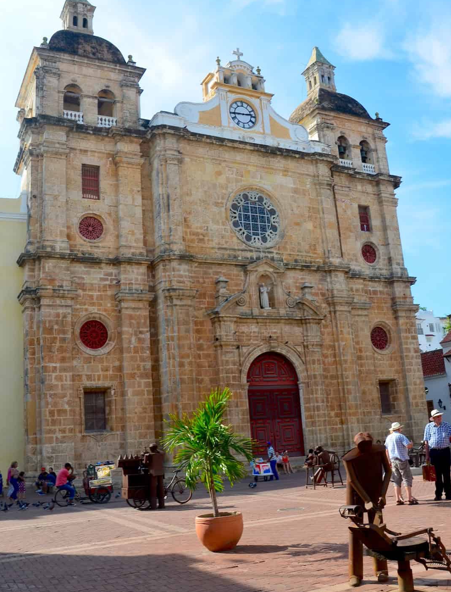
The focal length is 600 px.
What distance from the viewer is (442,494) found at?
1355cm

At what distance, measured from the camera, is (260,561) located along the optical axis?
8.49 m

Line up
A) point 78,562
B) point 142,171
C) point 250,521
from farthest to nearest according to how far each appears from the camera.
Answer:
1. point 142,171
2. point 250,521
3. point 78,562

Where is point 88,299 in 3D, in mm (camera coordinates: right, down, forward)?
(-5403, 146, 23829)

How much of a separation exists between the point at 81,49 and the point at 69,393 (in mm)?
15278

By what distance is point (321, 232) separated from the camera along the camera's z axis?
29.3 meters

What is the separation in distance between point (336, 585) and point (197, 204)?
20942 mm

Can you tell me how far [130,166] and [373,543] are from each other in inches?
864

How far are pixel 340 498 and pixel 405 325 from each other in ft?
56.4

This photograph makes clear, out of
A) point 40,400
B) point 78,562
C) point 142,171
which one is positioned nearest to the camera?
point 78,562

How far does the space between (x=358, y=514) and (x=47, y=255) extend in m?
18.7

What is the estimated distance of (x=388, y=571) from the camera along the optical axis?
23.6 ft

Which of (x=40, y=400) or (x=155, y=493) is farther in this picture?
(x=40, y=400)

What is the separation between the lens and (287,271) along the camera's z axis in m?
27.6

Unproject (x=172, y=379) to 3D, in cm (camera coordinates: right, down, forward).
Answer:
(-203, 322, 2332)

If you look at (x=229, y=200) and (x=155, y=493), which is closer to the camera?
(x=155, y=493)

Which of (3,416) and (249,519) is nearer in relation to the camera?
(249,519)

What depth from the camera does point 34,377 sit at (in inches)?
882

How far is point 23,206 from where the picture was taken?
2520 cm

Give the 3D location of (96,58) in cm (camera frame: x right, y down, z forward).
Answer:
(-573, -1059, 2688)

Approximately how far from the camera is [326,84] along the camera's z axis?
34.6 metres

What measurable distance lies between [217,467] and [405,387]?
871 inches

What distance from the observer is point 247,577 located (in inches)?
301
